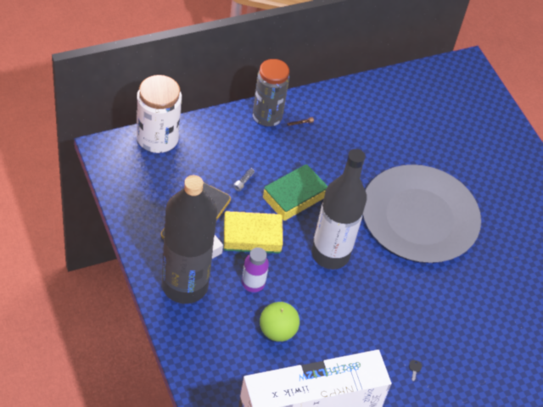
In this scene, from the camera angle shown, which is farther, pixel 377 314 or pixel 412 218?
pixel 412 218

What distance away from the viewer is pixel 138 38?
7.549 feet

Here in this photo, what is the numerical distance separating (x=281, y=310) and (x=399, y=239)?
32.6 cm

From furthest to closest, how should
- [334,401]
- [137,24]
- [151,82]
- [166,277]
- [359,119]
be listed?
[137,24] > [359,119] > [151,82] > [166,277] > [334,401]

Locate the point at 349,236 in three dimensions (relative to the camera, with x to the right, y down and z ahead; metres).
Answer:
(0.144, 0.060, 2.102)

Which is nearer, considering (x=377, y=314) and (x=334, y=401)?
(x=334, y=401)

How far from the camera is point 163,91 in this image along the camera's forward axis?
2.211 m

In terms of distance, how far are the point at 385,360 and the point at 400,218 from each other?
0.323m

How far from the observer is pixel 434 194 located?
2.314 metres

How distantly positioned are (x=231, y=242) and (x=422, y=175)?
0.438m

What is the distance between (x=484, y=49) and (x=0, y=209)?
152.5cm

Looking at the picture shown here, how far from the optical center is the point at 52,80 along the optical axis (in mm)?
3215

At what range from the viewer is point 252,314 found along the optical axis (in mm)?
2106

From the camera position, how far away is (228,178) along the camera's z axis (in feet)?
7.505

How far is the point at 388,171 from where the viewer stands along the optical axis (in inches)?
91.28

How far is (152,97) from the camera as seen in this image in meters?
2.198

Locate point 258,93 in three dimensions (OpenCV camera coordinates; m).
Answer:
(-0.027, -0.222, 2.315)

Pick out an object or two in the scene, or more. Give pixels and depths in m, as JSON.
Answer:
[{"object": "plate", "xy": [422, 213], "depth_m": 2.282}, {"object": "bolt", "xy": [243, 181], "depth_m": 2.269}]
